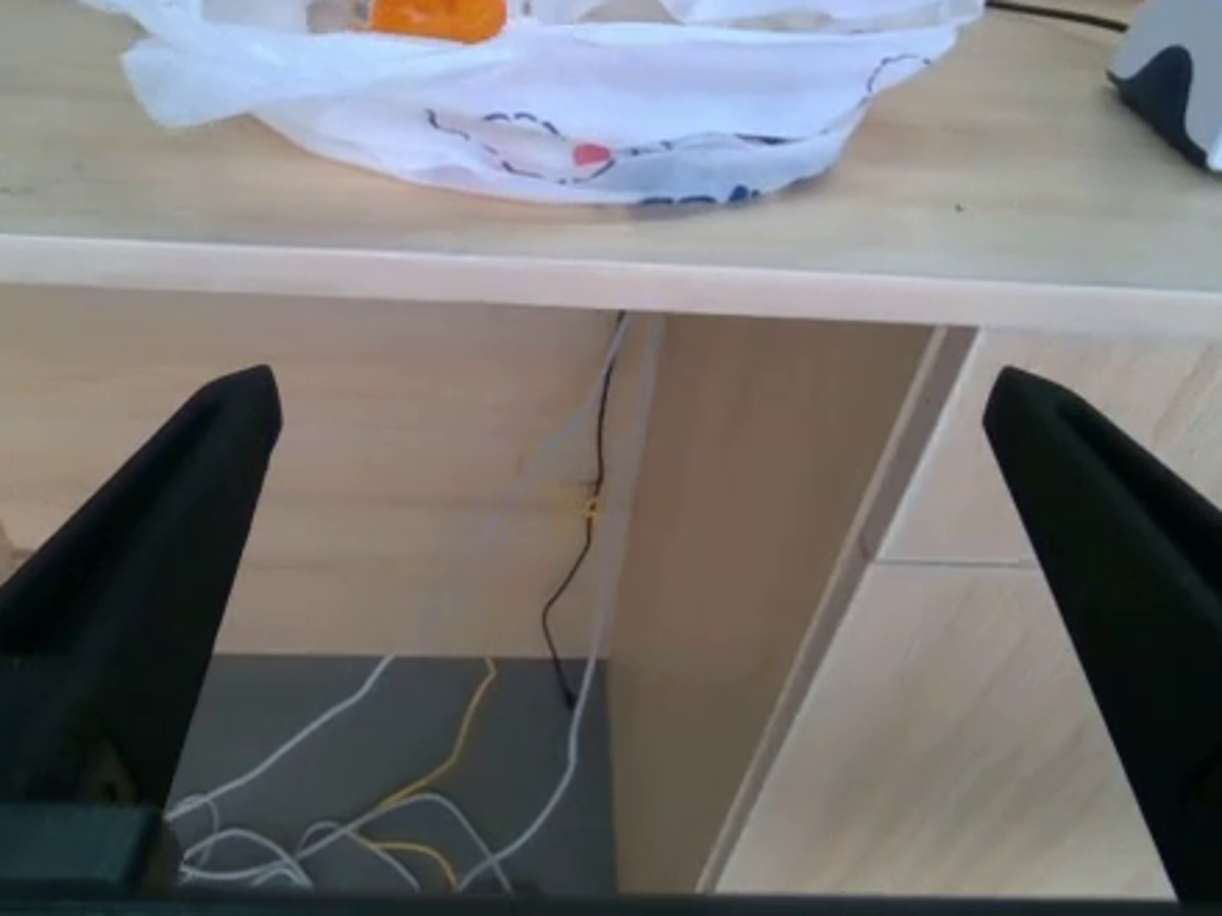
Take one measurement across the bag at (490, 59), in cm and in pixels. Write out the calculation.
Actual span ≈ 29.8 cm
Opposite edges: (123, 59), (933, 59)
Span in the image = 933 − 123 = 810 px
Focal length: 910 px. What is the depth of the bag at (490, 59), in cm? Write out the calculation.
Depth = focal length × actual span ÷ span in the image = 910 × 29.8 ÷ 810 = 33.5 cm
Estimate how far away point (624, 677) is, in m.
1.052
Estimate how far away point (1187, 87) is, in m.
0.400
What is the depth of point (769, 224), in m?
0.336
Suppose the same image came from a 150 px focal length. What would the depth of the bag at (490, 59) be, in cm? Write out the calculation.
Depth = focal length × actual span ÷ span in the image = 150 × 29.8 ÷ 810 = 5.5 cm
